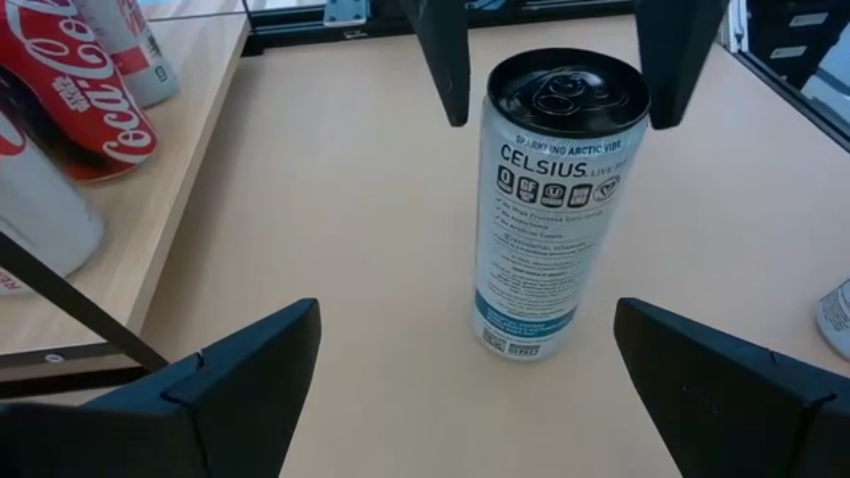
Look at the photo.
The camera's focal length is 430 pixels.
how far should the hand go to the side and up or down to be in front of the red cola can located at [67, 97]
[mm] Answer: Left 216 millimetres / up 51 millimetres
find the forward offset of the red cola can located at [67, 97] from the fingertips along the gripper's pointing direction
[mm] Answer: 158 millimetres
